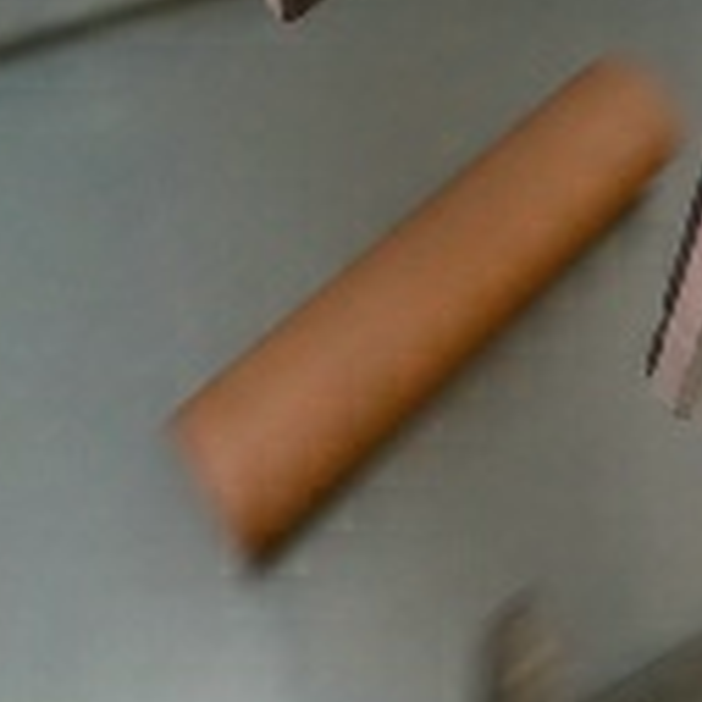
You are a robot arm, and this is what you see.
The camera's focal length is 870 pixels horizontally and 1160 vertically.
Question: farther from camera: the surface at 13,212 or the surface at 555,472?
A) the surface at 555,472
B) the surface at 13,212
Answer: B) the surface at 13,212

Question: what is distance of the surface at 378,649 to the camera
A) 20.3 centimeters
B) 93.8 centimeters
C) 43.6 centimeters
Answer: A) 20.3 centimeters

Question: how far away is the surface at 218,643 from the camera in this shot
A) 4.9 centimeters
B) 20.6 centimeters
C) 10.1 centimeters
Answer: B) 20.6 centimeters

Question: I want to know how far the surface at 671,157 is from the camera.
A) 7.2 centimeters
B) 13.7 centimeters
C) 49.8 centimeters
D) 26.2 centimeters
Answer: D) 26.2 centimeters

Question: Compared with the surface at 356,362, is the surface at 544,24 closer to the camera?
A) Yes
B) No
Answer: B) No

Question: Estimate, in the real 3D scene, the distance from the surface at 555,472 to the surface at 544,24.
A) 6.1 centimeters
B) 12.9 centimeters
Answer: B) 12.9 centimeters

